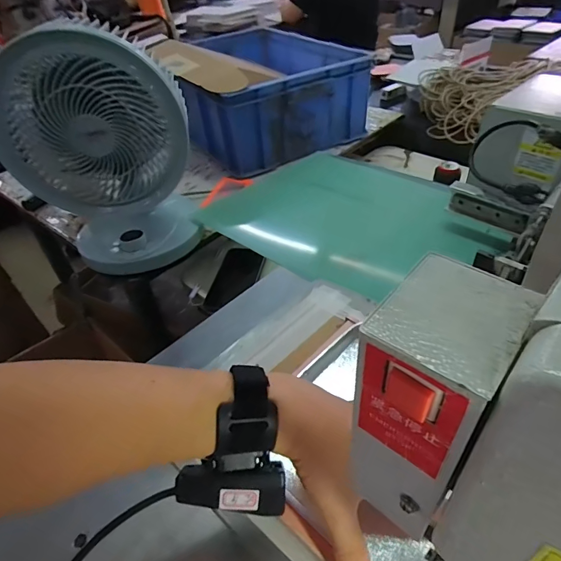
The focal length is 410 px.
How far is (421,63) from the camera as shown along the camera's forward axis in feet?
3.60

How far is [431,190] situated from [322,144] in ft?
0.85

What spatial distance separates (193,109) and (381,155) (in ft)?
1.49

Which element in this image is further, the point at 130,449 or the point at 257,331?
the point at 257,331

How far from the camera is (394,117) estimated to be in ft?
3.33

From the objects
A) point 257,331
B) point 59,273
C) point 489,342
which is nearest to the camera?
point 489,342

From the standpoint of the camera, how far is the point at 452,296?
141 millimetres

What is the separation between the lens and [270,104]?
75.9cm

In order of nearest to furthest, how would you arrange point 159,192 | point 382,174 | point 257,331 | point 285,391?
point 285,391
point 257,331
point 159,192
point 382,174

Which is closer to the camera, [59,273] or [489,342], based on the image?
[489,342]

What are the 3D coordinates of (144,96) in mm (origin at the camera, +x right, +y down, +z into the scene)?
(-166, -225, 509)

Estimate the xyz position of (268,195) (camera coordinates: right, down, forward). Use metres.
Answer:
(-0.020, -0.148, 0.721)

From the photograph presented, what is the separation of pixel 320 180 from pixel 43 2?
4.285 feet

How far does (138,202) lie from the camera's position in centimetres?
59.4

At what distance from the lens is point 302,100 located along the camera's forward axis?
78.0 centimetres

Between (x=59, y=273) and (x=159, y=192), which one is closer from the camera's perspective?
(x=159, y=192)

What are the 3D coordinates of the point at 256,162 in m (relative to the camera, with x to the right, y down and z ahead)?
(-0.047, -0.231, 0.806)

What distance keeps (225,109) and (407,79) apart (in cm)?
53.7

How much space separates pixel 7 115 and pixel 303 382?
47.8 centimetres

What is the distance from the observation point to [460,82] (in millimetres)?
974

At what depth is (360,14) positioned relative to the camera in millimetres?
1927

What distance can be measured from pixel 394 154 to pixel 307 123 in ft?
0.93

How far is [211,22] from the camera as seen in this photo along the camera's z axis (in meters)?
1.84
